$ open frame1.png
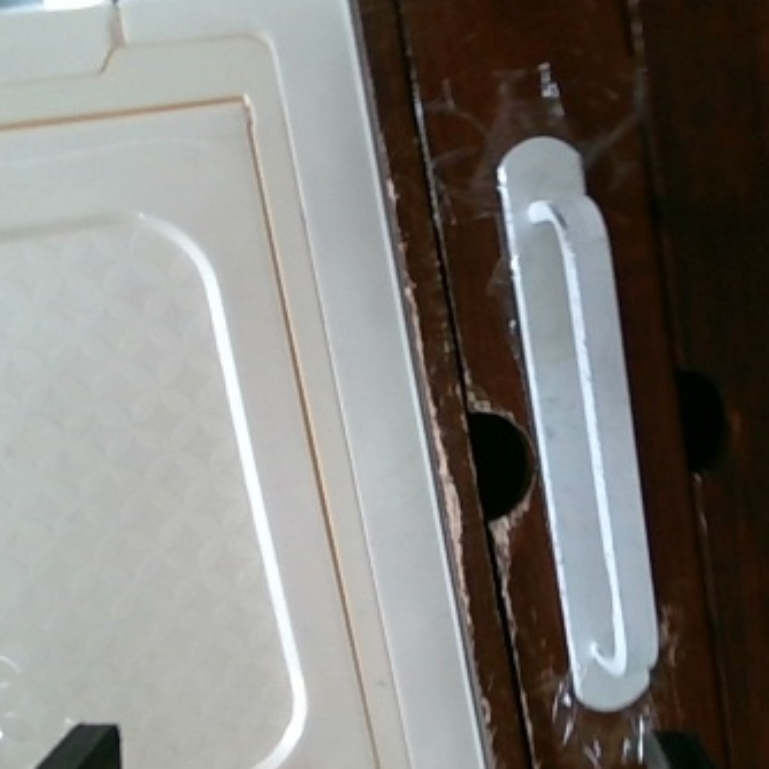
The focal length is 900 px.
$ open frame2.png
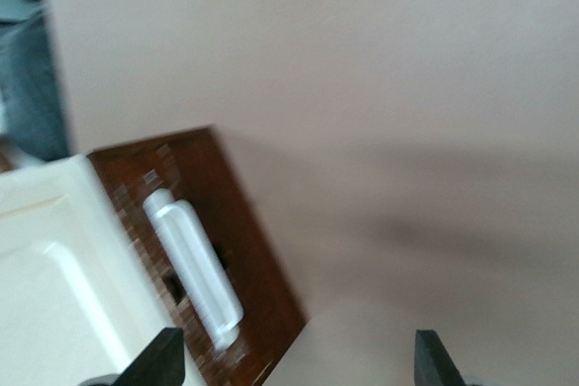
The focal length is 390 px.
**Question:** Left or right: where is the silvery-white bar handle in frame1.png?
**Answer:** right

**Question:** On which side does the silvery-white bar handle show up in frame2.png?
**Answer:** left

